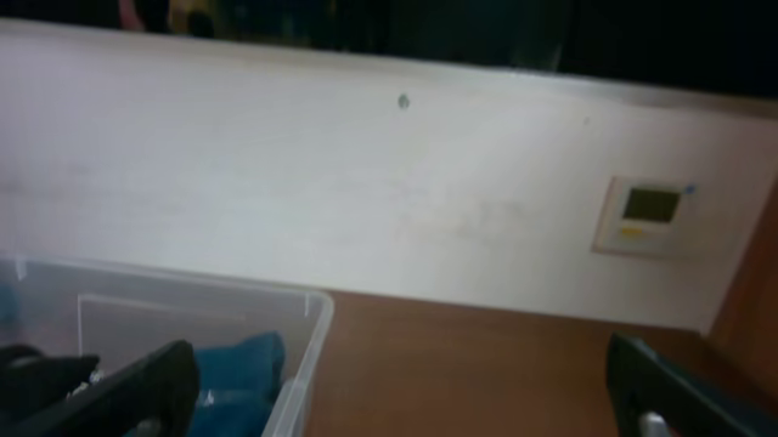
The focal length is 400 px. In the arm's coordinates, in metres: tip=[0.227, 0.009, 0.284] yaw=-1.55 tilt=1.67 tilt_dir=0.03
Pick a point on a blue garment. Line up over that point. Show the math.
Blue garment: at (241, 368)
Where the gripper would land: below the image
Gap right in the image ≈ -0.118 m
Gap up in the image ≈ 0.227 m
Image right, in the arm's axes = (cos(yaw), sin(yaw)) = (cos(-1.55), sin(-1.55)) = (0.021, -1.000)
Image up, in the arm's axes = (-sin(yaw), cos(yaw)) = (1.000, 0.021)
Move = gap right × image right + gap up × image up = -0.118 × (0.021, -1.000) + 0.227 × (1.000, 0.021) = (0.225, 0.123) m
New position = tip + move = (0.227, 0.009) + (0.225, 0.123) = (0.452, 0.132) m
Distance to move = √(0.225² + 0.123²) = 0.256 m
Already lined up (within 0.02 m)? 0.256 ≥ 0.02, so no
